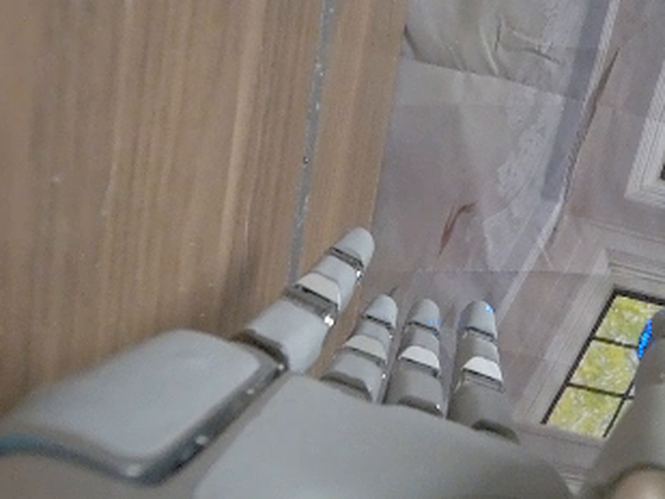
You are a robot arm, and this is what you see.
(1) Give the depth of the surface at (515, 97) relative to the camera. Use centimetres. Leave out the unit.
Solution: 46.9
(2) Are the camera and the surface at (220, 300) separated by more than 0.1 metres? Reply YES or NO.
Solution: YES
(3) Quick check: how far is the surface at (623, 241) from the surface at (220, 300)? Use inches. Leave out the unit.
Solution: 16.9
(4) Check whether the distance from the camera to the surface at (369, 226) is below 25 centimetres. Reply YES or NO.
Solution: NO
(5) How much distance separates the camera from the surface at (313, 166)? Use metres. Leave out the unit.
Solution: 0.277
